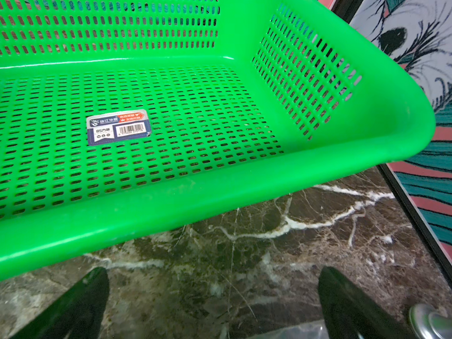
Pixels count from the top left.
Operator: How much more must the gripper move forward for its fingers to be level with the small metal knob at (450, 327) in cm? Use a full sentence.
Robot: Ignoring sideways offset, the small metal knob at (450, 327) is ahead of the fingertips along the gripper's pointing direction by 2.5 cm.
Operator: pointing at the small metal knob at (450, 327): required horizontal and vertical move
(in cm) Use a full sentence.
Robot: The horizontal and vertical correction to target the small metal knob at (450, 327) is 17.6 cm right and 8.6 cm down.
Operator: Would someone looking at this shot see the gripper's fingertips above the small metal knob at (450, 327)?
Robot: Yes.
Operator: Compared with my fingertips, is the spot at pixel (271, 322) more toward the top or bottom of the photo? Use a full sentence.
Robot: The spot at pixel (271, 322) is closer to the bottom edge than the fingertips.
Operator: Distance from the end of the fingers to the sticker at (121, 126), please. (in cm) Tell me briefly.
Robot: The sticker at (121, 126) sits 16.2 cm from the gripper's fingertips.
